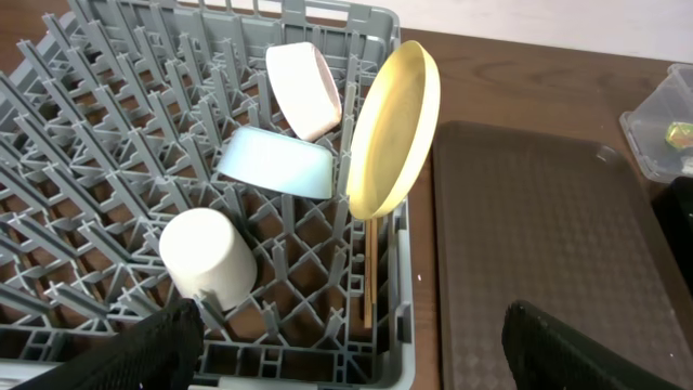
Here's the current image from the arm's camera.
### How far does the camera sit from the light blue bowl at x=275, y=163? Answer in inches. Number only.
12.3

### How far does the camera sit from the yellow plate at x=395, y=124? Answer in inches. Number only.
15.3

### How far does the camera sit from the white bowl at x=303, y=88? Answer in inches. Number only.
14.4

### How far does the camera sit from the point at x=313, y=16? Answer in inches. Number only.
21.1

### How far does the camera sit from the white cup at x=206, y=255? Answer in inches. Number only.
10.8

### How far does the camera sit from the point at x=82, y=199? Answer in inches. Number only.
14.2

